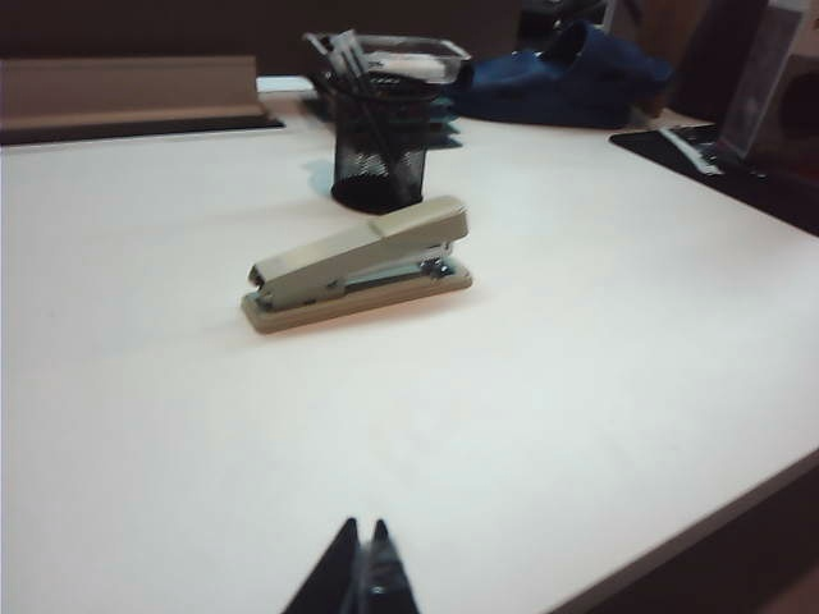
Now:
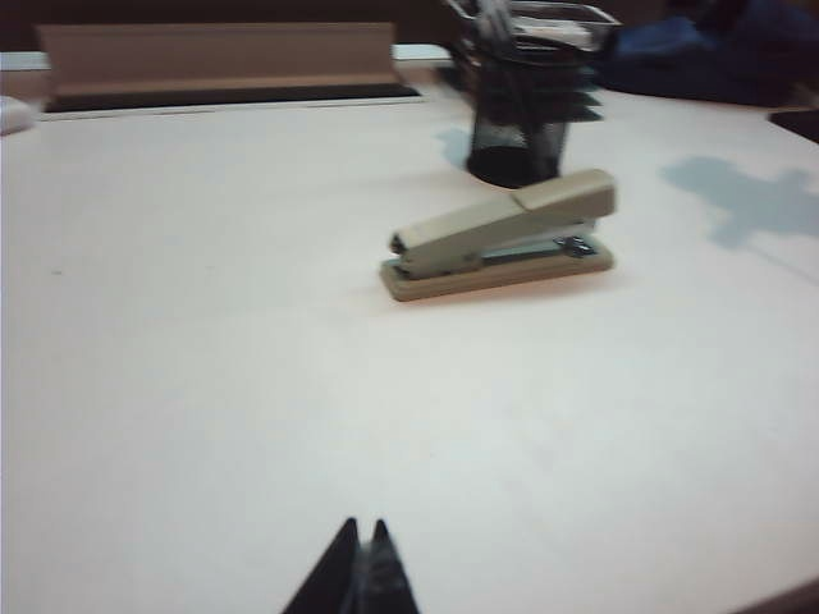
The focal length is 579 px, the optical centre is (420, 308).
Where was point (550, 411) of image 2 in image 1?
[413, 428]
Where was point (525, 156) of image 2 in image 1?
[387, 184]
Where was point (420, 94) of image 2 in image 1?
[285, 125]
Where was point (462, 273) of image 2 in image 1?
[326, 301]
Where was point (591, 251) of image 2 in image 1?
[451, 271]
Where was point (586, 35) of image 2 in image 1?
[440, 68]
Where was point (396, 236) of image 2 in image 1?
[255, 269]
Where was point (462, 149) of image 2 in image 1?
[329, 177]
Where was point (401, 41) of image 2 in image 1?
[266, 74]
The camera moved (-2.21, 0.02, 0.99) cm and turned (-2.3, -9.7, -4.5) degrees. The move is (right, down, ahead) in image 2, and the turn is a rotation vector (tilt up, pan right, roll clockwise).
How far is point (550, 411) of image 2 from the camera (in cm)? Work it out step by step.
Same point in image 1: (413, 428)
Lens distortion: small
With the camera's turn undone = (413, 428) rotated by (2.3, 9.7, 4.5) degrees = (503, 408)
Parallax in x = 503 − 550 = -47 px
Pixels from centre = 503 − 420 = 83 px
Depth = (focal length × move right − pixels from centre × move ahead) / parallax = (579 × (-2.21) − 83 × 0.99) / (-47) = (-1279.59 − 82.17) / (-47) = -1361.76 / (-47) = 29.0 cm
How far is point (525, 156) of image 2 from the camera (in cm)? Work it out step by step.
Same point in image 1: (387, 184)
Lens distortion: small
With the camera's turn undone = (387, 184) rotated by (2.3, 9.7, 4.5) degrees = (496, 160)
Parallax in x = 496 − 525 = -29 px
Pixels from centre = 496 − 420 = 76 px
Depth = (focal length × move right − pixels from centre × move ahead) / parallax = (579 × (-2.21) − 76 × 0.99) / (-29) = (-1279.59 − 75.24) / (-29) = -1354.83 / (-29) = 46.7 cm
